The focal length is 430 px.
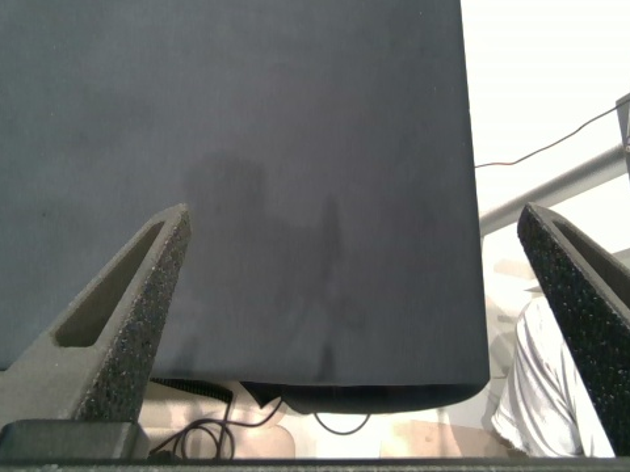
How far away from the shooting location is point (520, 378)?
0.946m

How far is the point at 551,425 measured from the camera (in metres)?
0.867

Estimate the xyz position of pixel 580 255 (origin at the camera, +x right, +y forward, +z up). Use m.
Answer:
(0.063, 0.100, -0.005)

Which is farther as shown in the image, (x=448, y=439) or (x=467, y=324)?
(x=448, y=439)

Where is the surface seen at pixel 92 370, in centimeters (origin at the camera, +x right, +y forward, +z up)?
(-3.8, 7.2, -2.3)

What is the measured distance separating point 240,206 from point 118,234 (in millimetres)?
94

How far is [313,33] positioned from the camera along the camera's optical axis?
1.373ft

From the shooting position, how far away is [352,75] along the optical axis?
41.8cm

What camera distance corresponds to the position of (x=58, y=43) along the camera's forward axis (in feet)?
1.133

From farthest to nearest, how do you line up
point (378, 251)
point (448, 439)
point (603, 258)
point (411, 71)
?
point (448, 439) > point (411, 71) > point (378, 251) > point (603, 258)

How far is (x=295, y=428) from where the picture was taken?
103.1 cm

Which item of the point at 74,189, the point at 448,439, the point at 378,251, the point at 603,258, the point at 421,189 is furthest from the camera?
the point at 448,439

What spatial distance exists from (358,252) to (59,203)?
0.769 feet

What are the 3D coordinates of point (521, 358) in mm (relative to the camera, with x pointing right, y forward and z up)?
(461, 944, -274)

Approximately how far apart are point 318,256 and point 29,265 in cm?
21.0

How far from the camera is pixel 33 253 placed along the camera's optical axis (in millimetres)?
297

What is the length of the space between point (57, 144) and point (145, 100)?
0.076 meters

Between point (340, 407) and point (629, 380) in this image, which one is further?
point (340, 407)

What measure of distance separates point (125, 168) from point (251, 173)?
98 mm

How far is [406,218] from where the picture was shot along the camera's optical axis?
0.389 metres

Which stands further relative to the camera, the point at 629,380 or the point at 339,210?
the point at 339,210

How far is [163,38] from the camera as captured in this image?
1.223ft

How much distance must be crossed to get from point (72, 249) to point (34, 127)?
10.2 cm
